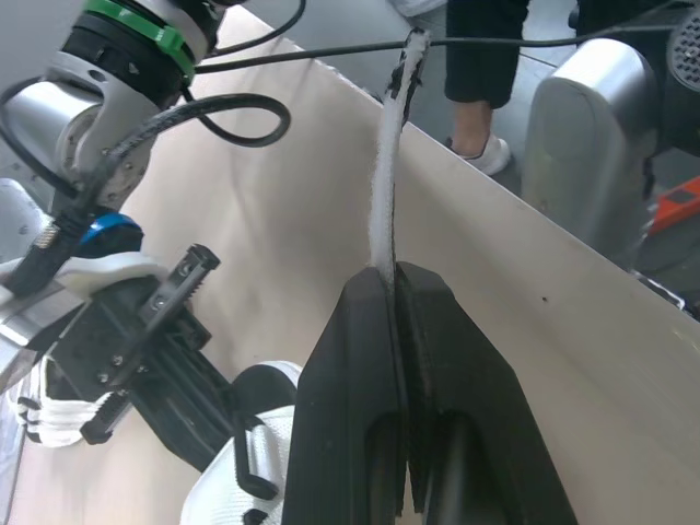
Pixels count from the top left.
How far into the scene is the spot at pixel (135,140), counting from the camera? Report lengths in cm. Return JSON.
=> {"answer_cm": 14.6}
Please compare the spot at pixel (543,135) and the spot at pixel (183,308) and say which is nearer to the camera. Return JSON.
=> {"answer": "spot at pixel (183,308)"}
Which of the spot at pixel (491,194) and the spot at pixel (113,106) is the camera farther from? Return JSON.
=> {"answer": "spot at pixel (113,106)"}
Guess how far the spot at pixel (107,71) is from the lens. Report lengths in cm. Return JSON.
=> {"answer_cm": 21.6}
